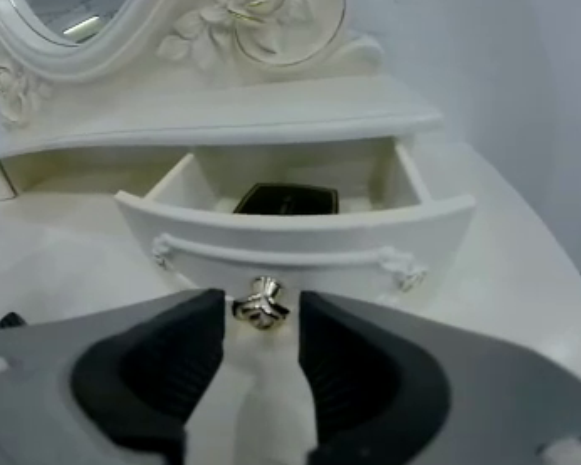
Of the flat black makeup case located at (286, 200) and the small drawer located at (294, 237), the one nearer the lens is the small drawer.
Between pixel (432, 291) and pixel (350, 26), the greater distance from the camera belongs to pixel (350, 26).
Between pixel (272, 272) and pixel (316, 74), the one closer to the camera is pixel (272, 272).
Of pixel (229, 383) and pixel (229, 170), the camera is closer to pixel (229, 383).
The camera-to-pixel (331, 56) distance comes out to 0.208 m.
